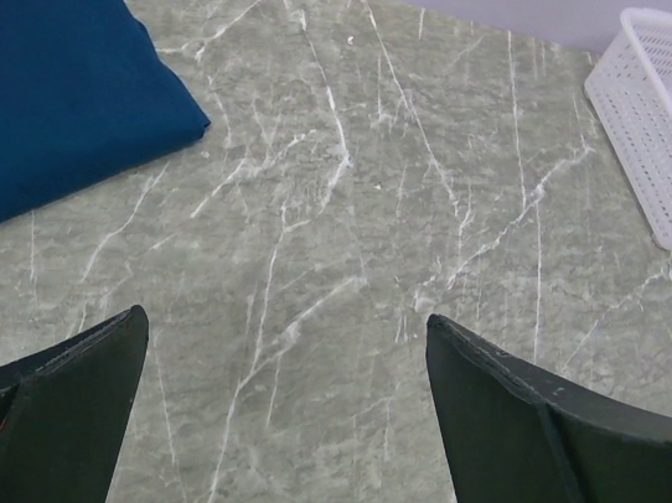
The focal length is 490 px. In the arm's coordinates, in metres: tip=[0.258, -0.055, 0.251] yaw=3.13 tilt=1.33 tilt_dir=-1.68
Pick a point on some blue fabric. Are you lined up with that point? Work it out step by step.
Blue fabric: pixel (42, 92)
Spot straight below the gripper: (180, 418)
Gap right in the image ≈ -0.143 m
Gap up in the image ≈ 0.246 m
Image right, in the arm's axes = (cos(yaw), sin(yaw)) = (cos(3.13), sin(3.13)) = (-1.000, 0.012)
Image up, in the arm's axes = (-sin(yaw), cos(yaw)) = (-0.012, -1.000)
Move = gap right × image right + gap up × image up = -0.143 × (-1.000, 0.012) + 0.246 × (-0.012, -1.000) = (0.140, -0.248) m
Target = tip + move = (0.258, -0.055) + (0.140, -0.248) = (0.398, -0.303) m
Length of the move = √(0.140² + (-0.248)²) = 0.285 m
Lined up (within 0.02 m)? 0.285 ≥ 0.02, so no
